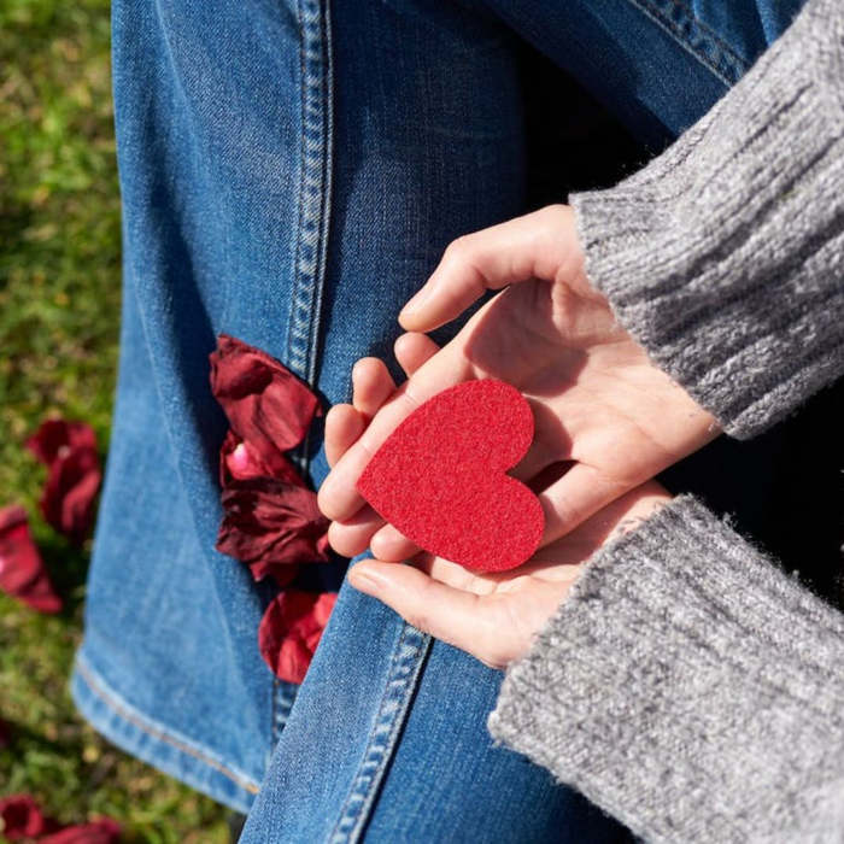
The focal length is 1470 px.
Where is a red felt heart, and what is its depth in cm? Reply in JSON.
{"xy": [461, 476], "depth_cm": 53.1}
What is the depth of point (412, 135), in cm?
51.7
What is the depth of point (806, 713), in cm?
47.1
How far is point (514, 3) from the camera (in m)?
0.503
